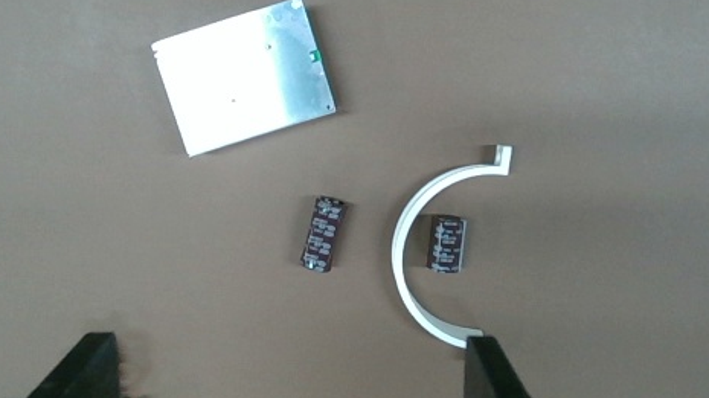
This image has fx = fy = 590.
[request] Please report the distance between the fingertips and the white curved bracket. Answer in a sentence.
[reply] The separation between the fingertips and the white curved bracket measures 0.396 m.
